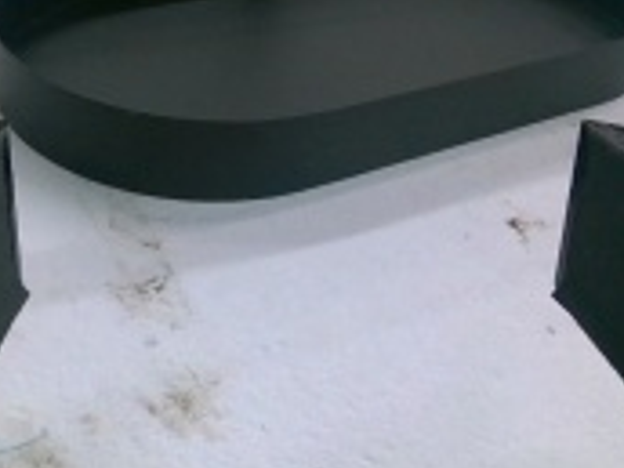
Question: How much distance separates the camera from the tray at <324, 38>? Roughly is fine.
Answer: It's roughly 13 inches from the lens.

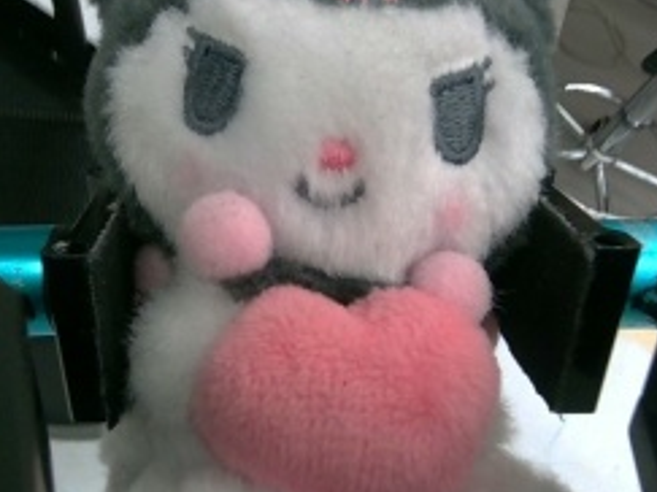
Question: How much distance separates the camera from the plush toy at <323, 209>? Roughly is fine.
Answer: It's roughly 3 inches from the lens.

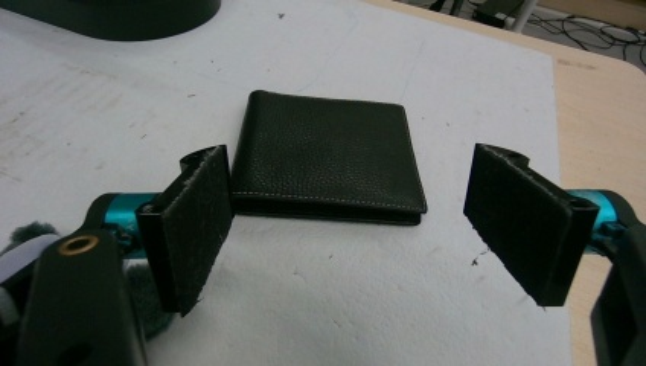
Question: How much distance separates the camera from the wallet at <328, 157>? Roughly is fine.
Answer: It's roughly 8 inches from the lens.

